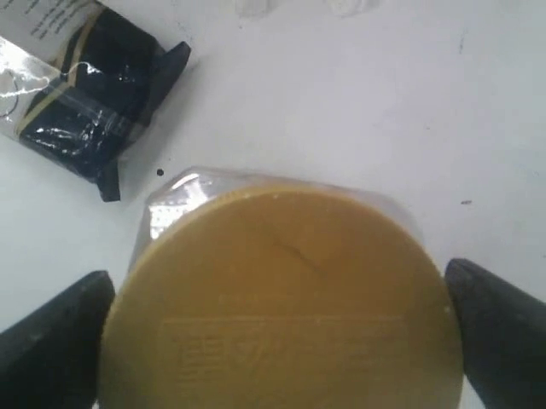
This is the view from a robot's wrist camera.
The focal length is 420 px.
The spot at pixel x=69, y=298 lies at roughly 100mm from the camera.
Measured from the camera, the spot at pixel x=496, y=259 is 287mm away.
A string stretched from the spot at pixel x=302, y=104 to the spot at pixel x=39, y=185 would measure 167mm.
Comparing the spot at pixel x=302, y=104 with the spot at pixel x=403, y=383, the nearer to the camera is the spot at pixel x=403, y=383.
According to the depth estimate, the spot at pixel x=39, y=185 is 252mm from the camera.
